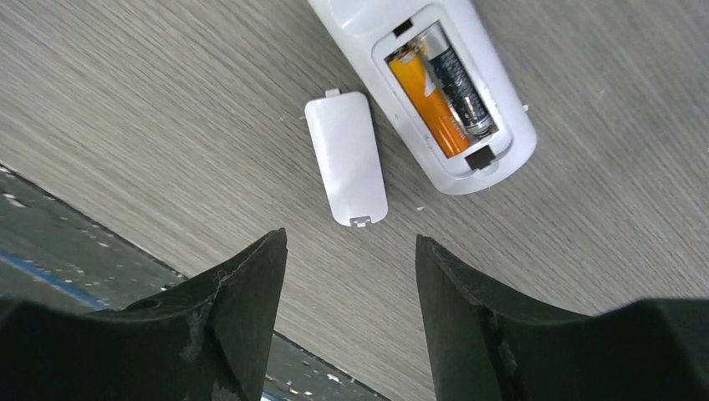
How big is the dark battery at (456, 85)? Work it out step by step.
Physical size ≈ 4.3 cm
Edges: (425, 30), (485, 134)
Size in pixels = √((485 - 425)² + (134 - 30)²) = 120 px
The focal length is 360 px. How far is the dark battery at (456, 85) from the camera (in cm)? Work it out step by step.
Distance = focal length · physical size / size in pixels = 360 · 4.3 / 120 = 12.9 cm
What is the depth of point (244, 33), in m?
0.14
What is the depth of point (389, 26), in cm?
11.6
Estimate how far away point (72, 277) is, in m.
0.22
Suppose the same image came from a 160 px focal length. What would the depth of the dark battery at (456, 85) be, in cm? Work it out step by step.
Distance = focal length · physical size / size in pixels = 160 · 4.3 / 120 = 5.7 cm
